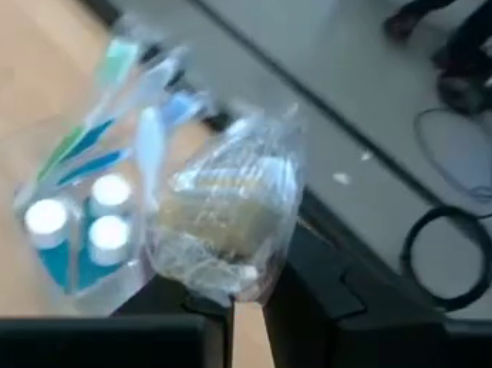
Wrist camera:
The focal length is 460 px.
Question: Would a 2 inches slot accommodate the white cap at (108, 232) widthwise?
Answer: yep

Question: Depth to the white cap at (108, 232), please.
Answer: 26.5 centimetres

